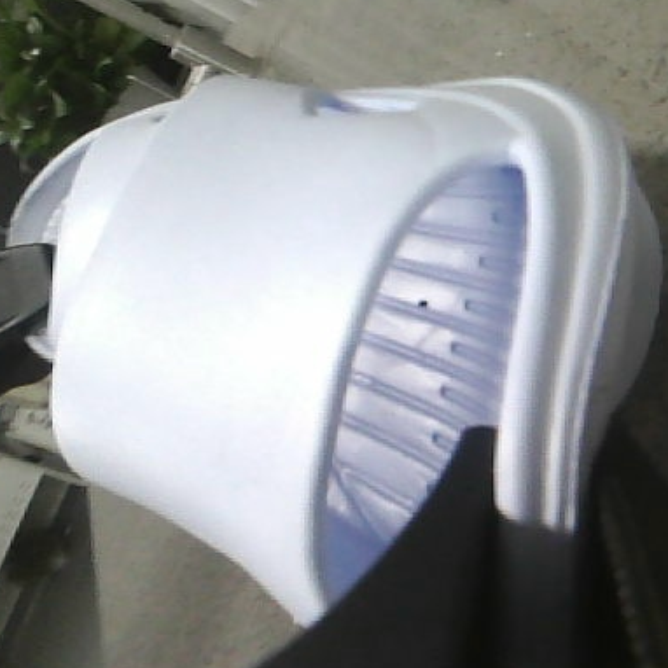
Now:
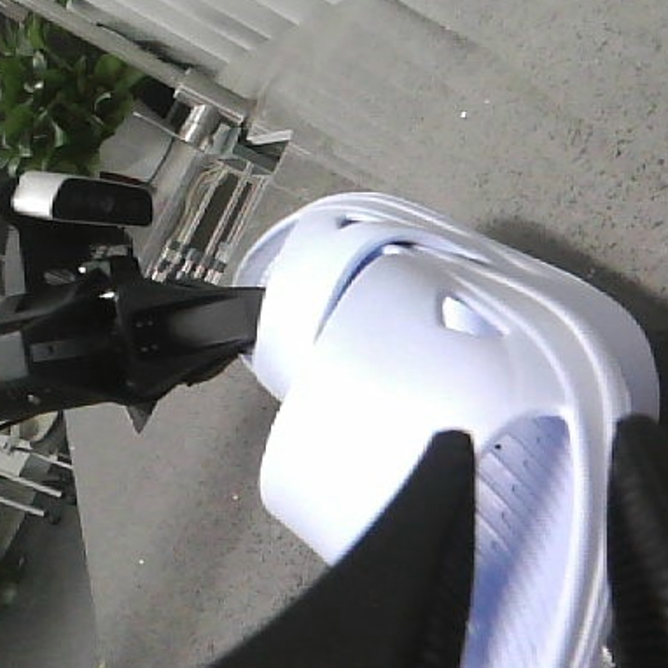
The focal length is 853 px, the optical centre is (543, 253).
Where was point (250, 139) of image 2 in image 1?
hidden
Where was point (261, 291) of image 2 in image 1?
moved
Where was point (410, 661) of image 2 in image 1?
on the gripper
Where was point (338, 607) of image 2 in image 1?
on the gripper
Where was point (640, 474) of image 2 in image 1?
on the gripper
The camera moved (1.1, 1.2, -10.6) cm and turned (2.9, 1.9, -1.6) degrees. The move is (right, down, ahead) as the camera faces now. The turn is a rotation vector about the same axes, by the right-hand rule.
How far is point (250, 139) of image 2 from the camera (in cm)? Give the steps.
Same point in image 1: hidden, so can't triangulate
Depth: about 109.9 cm
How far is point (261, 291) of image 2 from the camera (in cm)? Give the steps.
Same point in image 1: it moved, so can't triangulate
Depth: about 39.9 cm
